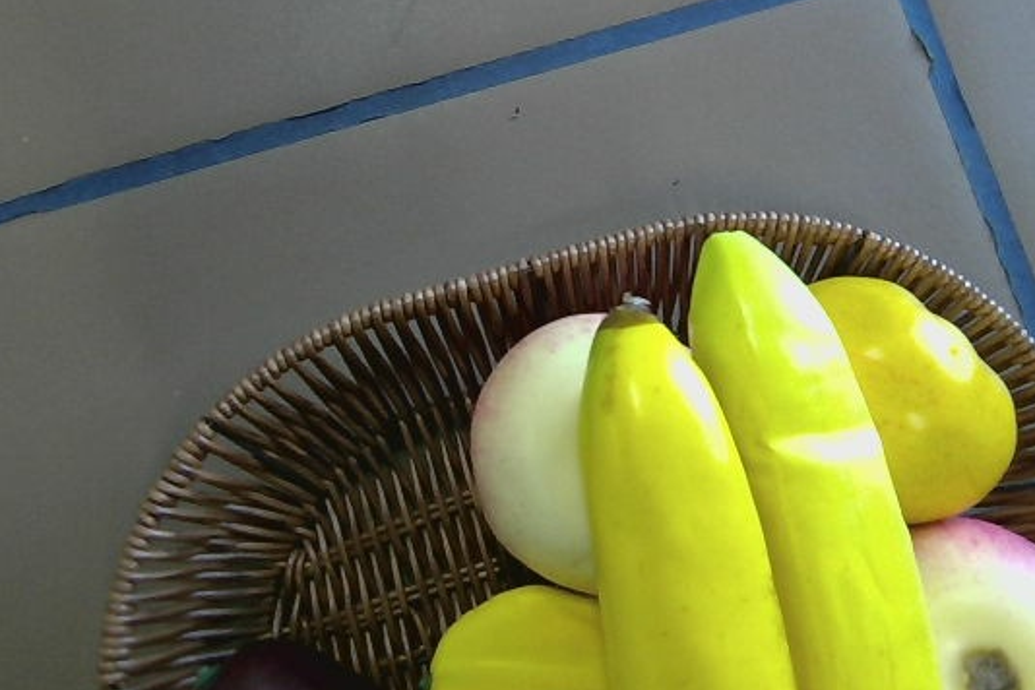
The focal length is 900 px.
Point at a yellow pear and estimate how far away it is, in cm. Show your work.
Position in the image: (908, 392)
Opposite edges: (885, 281), (977, 503)
Span in pixels = sqrt((977 - 885)^2 + (503 - 281)^2) = 240 px
Physical span ≈ 6.7 cm
Distance from the camera = focal length * physical span / span in pixels = 900 * 6.7 / 240 = 25.1 cm
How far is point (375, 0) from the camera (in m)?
0.343
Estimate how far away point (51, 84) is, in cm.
33.6
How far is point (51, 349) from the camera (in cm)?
32.1
